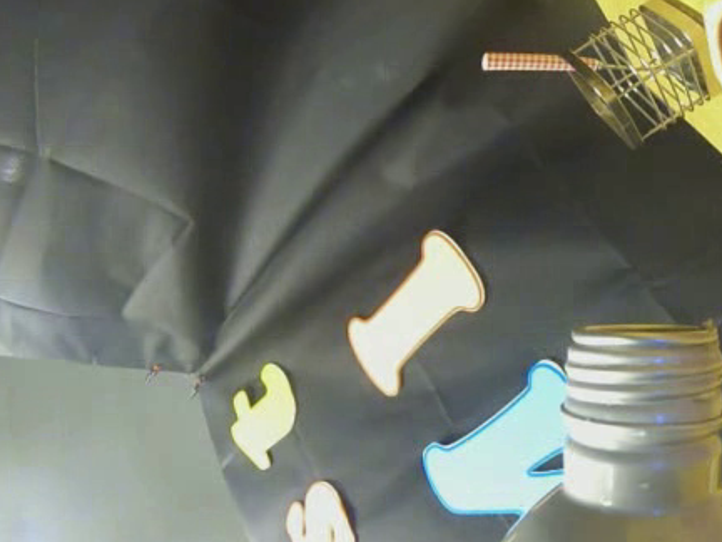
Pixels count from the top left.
Question: I'm trying to figure out if point (590, 191) or point (373, 64) is closer to the camera. Which?
Answer: The closer one is point (590, 191).

Question: What's the camera depth reading for point (278, 459)? Answer in cm. A rough figure will do.
Answer: Close to 113 cm.

Question: Looking at this photo, what's the depth of point (666, 261)? Answer in cm. A rough figure will do.
Answer: Maybe 57 cm.

Question: Find the depth of point (291, 204). Answer in cm. A rough figure will do.
Answer: Estimated at 110 cm.

